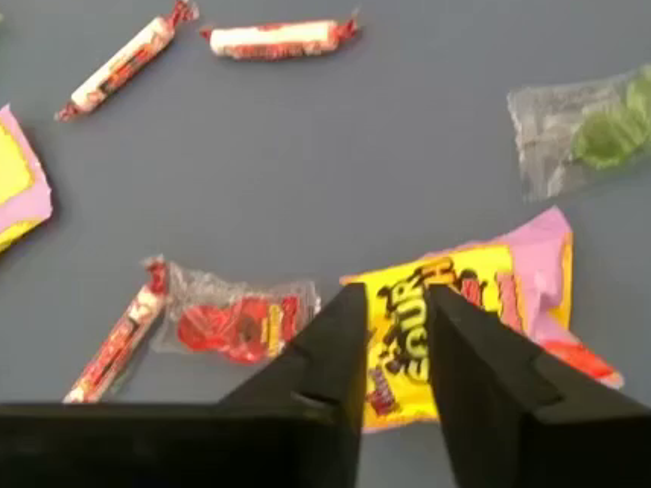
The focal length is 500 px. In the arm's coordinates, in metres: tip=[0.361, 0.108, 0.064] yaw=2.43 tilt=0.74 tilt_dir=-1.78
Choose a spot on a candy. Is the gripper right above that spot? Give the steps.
Candy: pixel (485, 271)
Going straight down, the gripper lands at: (466, 319)
Offset right in the image ≈ 0.011 m
Offset up in the image ≈ 0.013 m
Image right, in the arm's axes = (cos(yaw), sin(yaw)) = (cos(2.43), sin(2.43)) = (-0.757, 0.653)
Image up, in the arm's axes = (-sin(yaw), cos(yaw)) = (-0.653, -0.757)
Move = offset right × image right + offset up × image up = 0.011 × (-0.757, 0.653) + 0.013 × (-0.653, -0.757) = (-0.017, -0.003) m
New position = tip + move = (0.361, 0.108) + (-0.017, -0.003) = (0.344, 0.105) m
Length of the move = √((-0.017)² + (-0.003)²) = 0.017 m
Lined up (within 0.02 m)? 0.017 < 0.02, so yes
